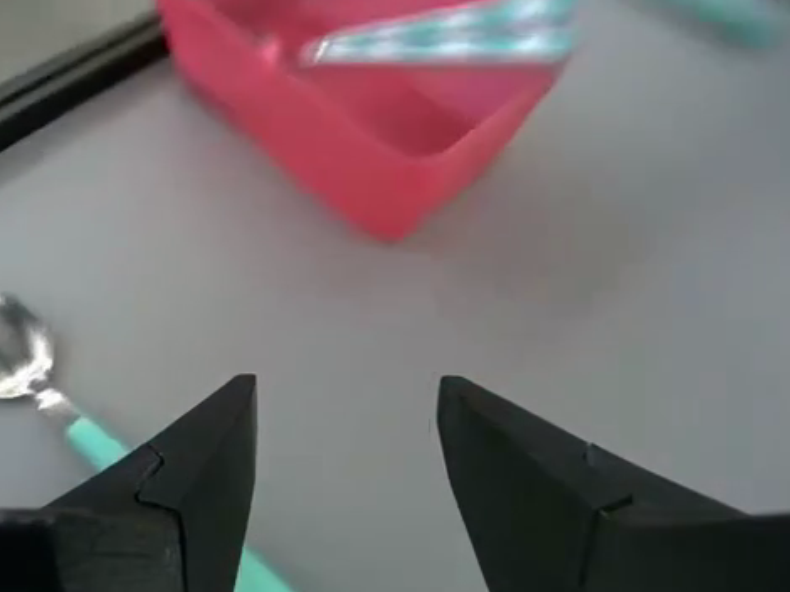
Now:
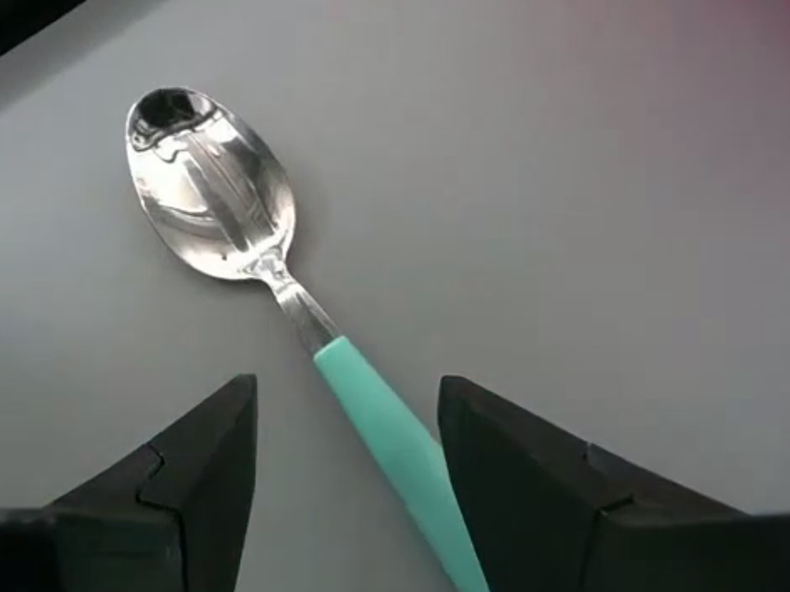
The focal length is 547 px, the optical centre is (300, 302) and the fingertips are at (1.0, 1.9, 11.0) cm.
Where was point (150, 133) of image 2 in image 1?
out of view
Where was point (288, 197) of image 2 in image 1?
[43, 336]
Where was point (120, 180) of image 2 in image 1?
out of view
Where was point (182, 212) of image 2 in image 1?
out of view
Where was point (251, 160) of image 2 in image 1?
[12, 315]
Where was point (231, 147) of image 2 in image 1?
out of view
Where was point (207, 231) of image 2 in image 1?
out of view
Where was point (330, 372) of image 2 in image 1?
[79, 443]
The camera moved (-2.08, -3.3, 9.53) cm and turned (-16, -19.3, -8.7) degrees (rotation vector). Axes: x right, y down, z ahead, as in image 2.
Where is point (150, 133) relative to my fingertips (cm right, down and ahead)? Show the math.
Same point in image 1: out of view, so can't triangulate
Estimated depth ≈ 14.7 cm
Right of the camera = (x - centre x) * depth / focal length = (150 - 300) * 14.7 / 547 = -4.0 cm
Down from the camera = (y - centre y) * depth / focal length = (133 - 302) * 14.7 / 547 = -4.5 cm
Offset = (right, down, depth) - fingertips = (-4.0, -4.5, 14.7) - (1.0, 1.9, 11.0) = (-5.0, -6.4, 3.7) cm
Would the fingertips close on that exact spot? no
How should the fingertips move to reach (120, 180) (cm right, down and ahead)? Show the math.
Same point in image 1: out of view, so can't triangulate
Estimated depth ≈ 16.0 cm
Right of the camera = (x - centre x) * depth / focal length = (120 - 300) * 16.0 / 547 = -5.3 cm
Down from the camera = (y - centre y) * depth / focal length = (180 - 302) * 16.0 / 547 = -3.6 cm
Offset = (right, down, depth) - fingertips = (-5.3, -3.6, 16.0) - (1.0, 1.9, 11.0) = (-6.3, -5.5, 5.0) cm
Would the fingertips close on that exact spot? no
